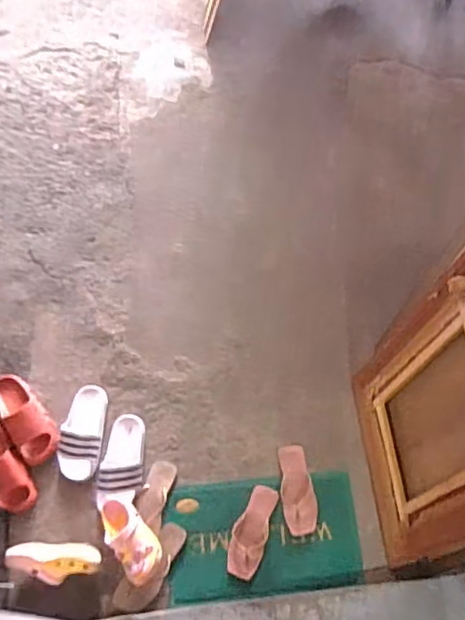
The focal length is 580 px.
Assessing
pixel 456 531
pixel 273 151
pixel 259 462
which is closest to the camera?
pixel 456 531

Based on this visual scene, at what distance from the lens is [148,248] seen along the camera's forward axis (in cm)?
191.3

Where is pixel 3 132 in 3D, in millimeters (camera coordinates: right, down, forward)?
(-740, -538, 2206)

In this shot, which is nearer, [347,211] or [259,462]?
[259,462]

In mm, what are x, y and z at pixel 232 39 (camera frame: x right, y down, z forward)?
(18, -935, 2443)

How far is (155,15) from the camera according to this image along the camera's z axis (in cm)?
249.0

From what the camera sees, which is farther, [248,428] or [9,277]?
[9,277]

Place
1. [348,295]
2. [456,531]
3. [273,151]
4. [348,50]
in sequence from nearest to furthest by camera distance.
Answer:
[456,531]
[348,295]
[273,151]
[348,50]

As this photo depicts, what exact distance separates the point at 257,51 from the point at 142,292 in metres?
1.108

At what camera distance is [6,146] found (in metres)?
2.161

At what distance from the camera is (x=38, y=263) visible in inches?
75.01

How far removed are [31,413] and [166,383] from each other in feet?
1.200

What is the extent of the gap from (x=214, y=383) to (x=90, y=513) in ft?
1.601

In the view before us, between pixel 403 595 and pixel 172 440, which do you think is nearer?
pixel 403 595

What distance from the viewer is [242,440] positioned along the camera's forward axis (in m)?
1.556

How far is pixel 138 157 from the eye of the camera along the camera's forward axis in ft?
7.035

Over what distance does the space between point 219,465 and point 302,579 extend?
38.1 centimetres

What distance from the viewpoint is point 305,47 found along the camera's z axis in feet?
7.986

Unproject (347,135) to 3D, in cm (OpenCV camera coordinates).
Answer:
(40.3, -55.6, 214.5)

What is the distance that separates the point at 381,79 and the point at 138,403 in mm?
1458

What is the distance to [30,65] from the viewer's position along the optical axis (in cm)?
239.5

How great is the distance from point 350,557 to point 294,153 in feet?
4.509

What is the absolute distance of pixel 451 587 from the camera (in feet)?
4.076
